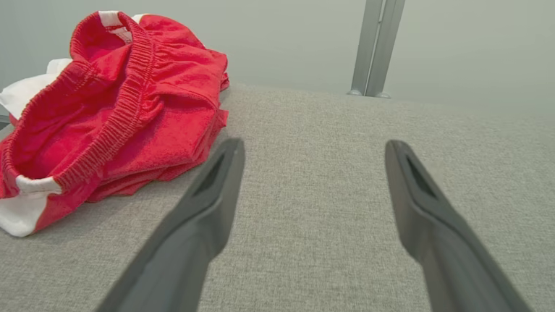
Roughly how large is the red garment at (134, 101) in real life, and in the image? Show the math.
Actual span: about 20.4 cm
Opposite edges: (48, 224), (187, 28)
Span in pixels = sqrt((187 - 48)^2 + (224 - 28)^2) = 240 px
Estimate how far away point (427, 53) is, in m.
0.748
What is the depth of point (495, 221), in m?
0.279
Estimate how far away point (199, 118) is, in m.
0.273
